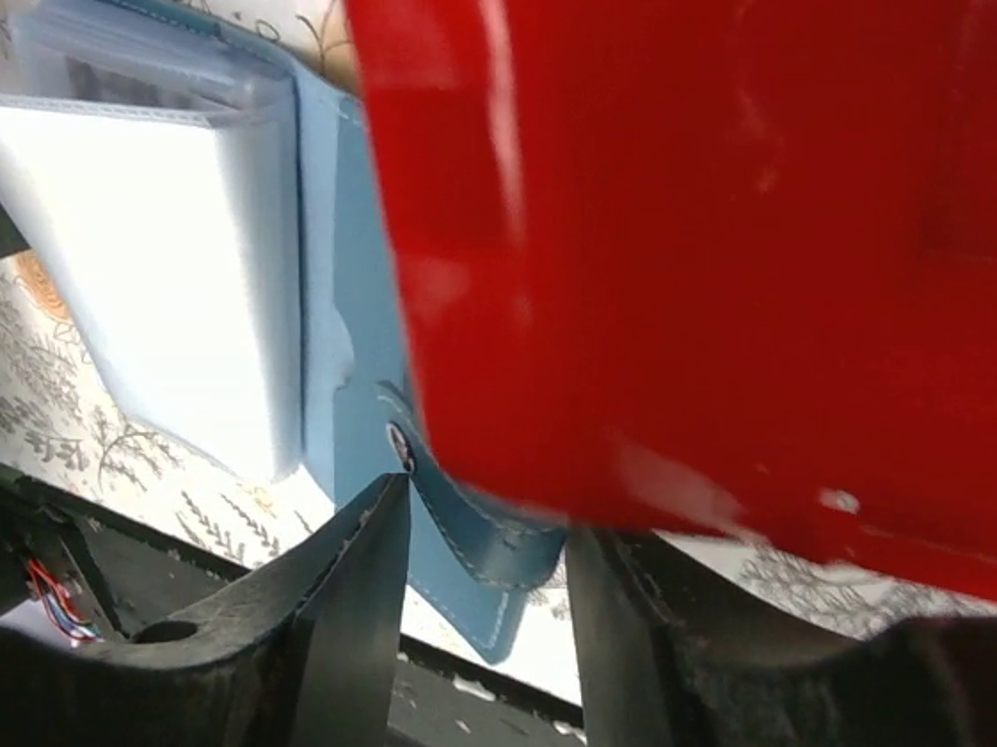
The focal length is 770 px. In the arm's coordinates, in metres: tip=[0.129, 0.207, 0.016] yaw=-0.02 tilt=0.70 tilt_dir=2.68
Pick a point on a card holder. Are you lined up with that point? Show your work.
Card holder: at (358, 399)
Spot straight below the gripper: (484, 489)
Gap right in the picture ~ -0.034 m
Gap up in the picture ~ 0.007 m
Picture right, in the arm's axes = (cos(yaw), sin(yaw)) = (cos(-0.02), sin(-0.02)) = (1.000, -0.020)
Picture up, in the arm's axes = (-sin(yaw), cos(yaw)) = (0.020, 1.000)
Move = gap right * picture right + gap up * picture up = -0.034 * (1.000, -0.020) + 0.007 * (0.020, 1.000) = (-0.034, 0.008) m
Goal = tip + move = (0.129, 0.207) + (-0.034, 0.008) = (0.095, 0.215) m
Distance to move = sqrt((-0.034)**2 + 0.008**2) = 0.035 m
Lined up (within 0.02 m)? 0.035 >= 0.02, so no
